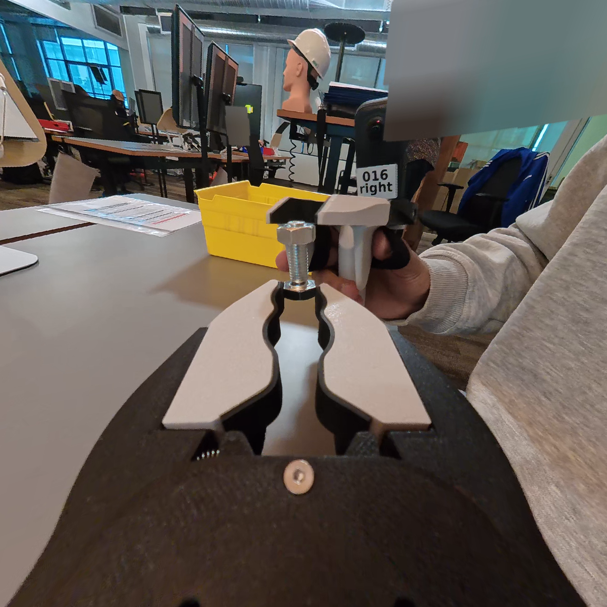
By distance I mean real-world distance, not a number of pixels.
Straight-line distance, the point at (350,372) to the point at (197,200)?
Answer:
around 140.8in
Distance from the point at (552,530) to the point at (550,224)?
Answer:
around 9.7in
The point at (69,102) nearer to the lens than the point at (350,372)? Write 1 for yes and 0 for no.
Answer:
0
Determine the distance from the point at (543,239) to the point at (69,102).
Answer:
around 157.6in
